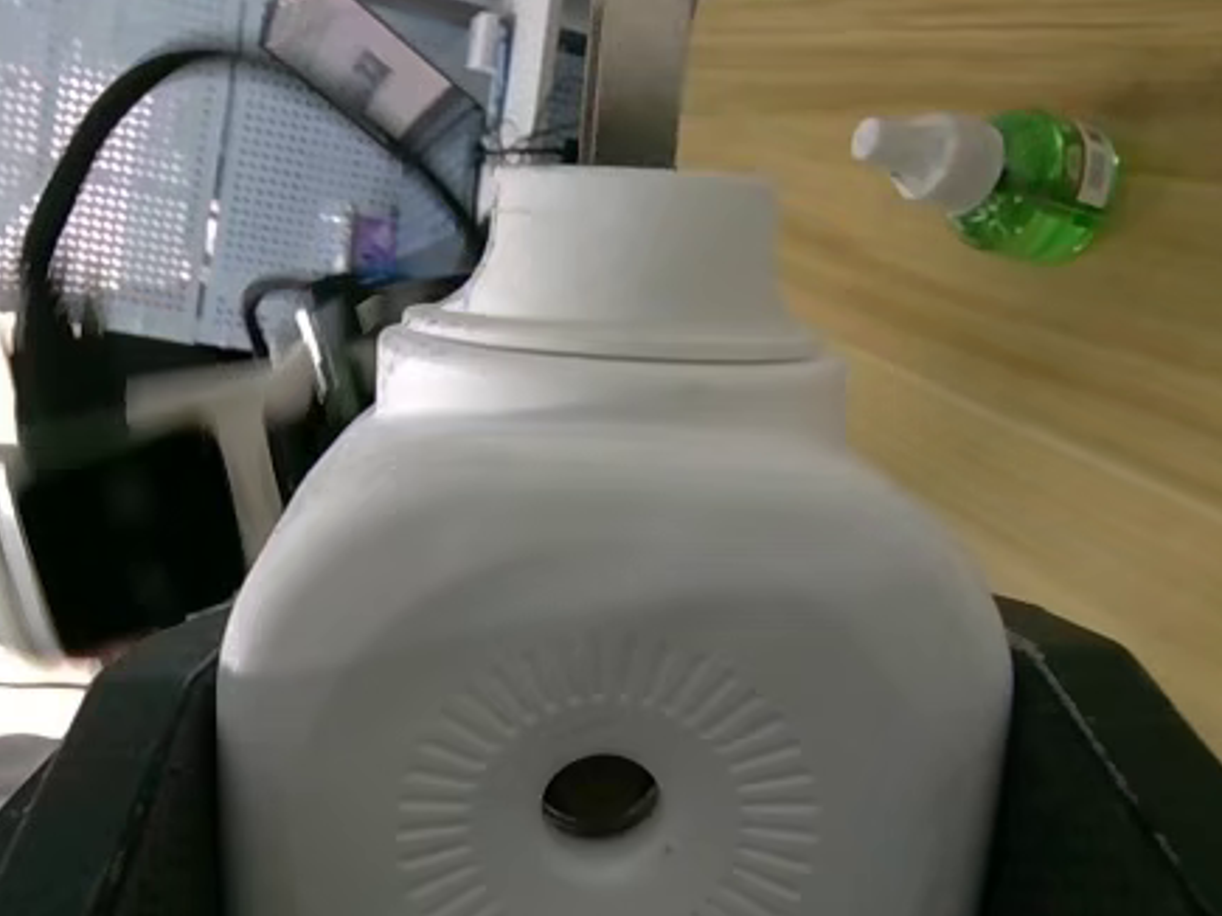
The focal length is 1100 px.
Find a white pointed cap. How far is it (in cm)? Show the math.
Location: (945, 161)
Endpoints: (863, 162), (1001, 162)
Span in pixels = 1001 − 863 = 138 px
Physical span ≈ 4.0 cm
Depth = focal length × physical span / span in pixels = 1100 × 4.0 / 138 = 31.9 cm
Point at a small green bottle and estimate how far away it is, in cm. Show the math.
Location: (1021, 178)
Endpoints: (854, 138), (1106, 205)
Span in pixels = √((1106 − 854)² + (205 − 138)²) = 261 px
Physical span ≈ 7.6 cm
Depth = focal length × physical span / span in pixels = 1100 × 7.6 / 261 = 32.0 cm
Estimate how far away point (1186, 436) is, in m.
0.283
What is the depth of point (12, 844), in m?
0.063
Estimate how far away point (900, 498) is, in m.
0.076
